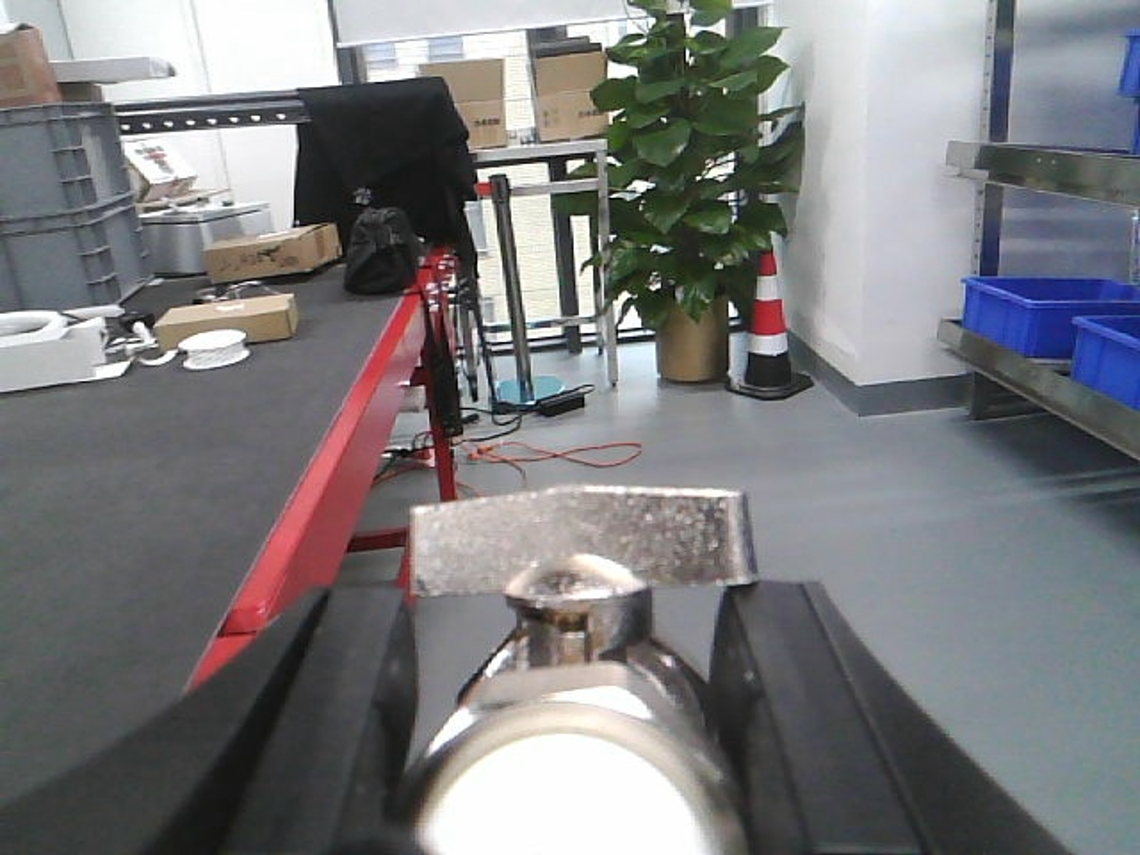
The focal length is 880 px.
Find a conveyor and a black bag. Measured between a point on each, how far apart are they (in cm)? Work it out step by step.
Conveyor: at (162, 517), depth ≈ 92.7 cm
Black bag: at (378, 252), depth ≈ 182.7 cm
Gap in the image plane ≈ 42.2 cm
Depth gap = 182.7 - 92.7 = 90.0 cm
Distance = sqrt(gap in the image plane^2 + depth gap^2) = sqrt(42.2^2 + 90.0^2) = 99.4 cm
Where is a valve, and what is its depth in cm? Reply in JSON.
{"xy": [581, 538], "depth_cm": 11.9}
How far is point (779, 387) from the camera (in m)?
2.973
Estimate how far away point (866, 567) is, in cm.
200.9
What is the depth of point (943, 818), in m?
0.074
